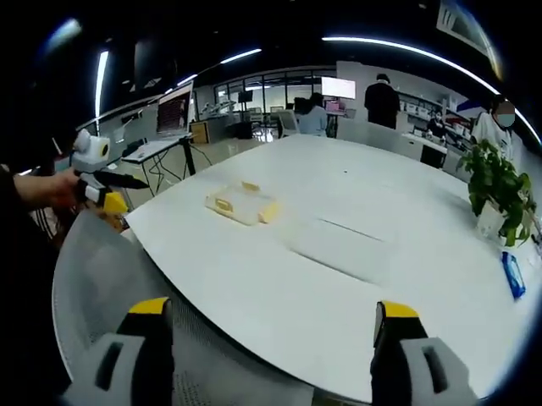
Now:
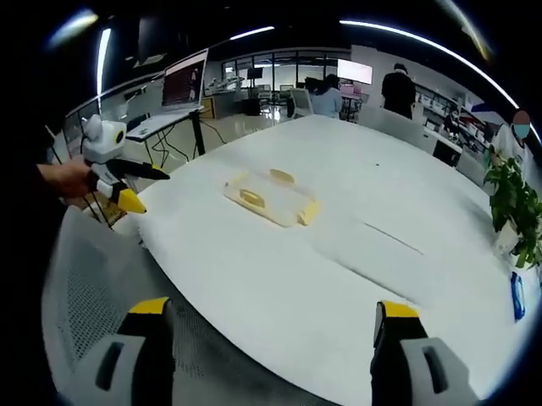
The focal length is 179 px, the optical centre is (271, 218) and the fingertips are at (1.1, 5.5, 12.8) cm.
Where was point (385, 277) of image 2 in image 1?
[343, 262]
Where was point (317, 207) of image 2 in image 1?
[278, 208]
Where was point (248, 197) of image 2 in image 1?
[221, 204]
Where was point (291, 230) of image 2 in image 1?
[254, 228]
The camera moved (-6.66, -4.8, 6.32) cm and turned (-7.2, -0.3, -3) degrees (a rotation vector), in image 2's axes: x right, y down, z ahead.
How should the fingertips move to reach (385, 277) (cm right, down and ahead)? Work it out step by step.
In image 1: (343, 262)
Lens distortion: too large to triangulate
Depth by eye ≈ 22.3 cm
Right of the camera ≈ 17.4 cm
Down from the camera ≈ 9.0 cm
Offset = (right, down, depth) − fingertips = (17.4, 9.0, 22.3) − (1.1, 5.5, 12.8) = (16.3, 3.5, 9.5) cm
Would closing now pinch that exact spot? no
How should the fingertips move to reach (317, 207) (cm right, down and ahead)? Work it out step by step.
In image 1: (278, 208)
Lens distortion: small
With the camera's turn undone = (278, 208) rotated by (7.2, 0.3, 3) degrees = (280, 186)
Shift in x = 280 − 317 = -37 px
Pixels from centre = 280 − 271 = 9 px
Depth = (focal length × move right − pixels from centre × move ahead) ÷ shift = (179 × (-6.66) − 9 × 6.32) ÷ (-37) = (-1192.14 − 56.88) ÷ (-37) = -1249.02 ÷ (-37) = 33.8 cm
Right of the camera = (x − centre x) × depth ÷ focal length = (317 − 271) × 33.8 ÷ 179 = 8.7 cm
Down from the camera = (y − centre y) × depth ÷ focal length = (207 − 218) × 33.8 ÷ 179 = -2.1 cm
Offset = (right, down, depth) − fingertips = (8.7, -2.1, 33.8) − (1.1, 5.5, 12.8) = (7.6, -7.6, 21.0) cm
Would closing now pinch that exact spot? no
